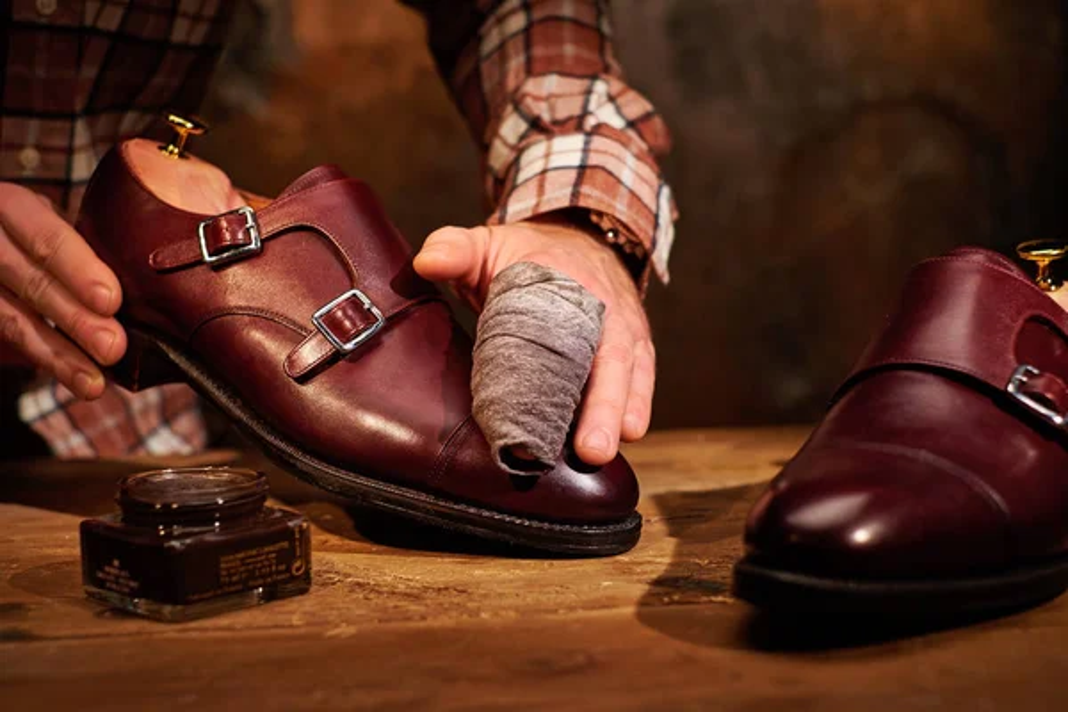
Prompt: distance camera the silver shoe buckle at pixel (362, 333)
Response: 80.1 centimeters

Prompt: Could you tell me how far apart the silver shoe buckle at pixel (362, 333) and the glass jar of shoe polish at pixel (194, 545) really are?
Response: 15.6 centimeters

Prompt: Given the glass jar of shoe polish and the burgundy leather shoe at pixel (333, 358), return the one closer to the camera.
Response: the glass jar of shoe polish

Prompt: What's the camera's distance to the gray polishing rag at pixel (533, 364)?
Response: 75.3 centimeters

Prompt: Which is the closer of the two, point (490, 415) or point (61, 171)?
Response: point (490, 415)

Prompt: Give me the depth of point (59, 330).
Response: 88.9 centimeters

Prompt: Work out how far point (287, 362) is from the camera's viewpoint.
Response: 80.2 centimeters

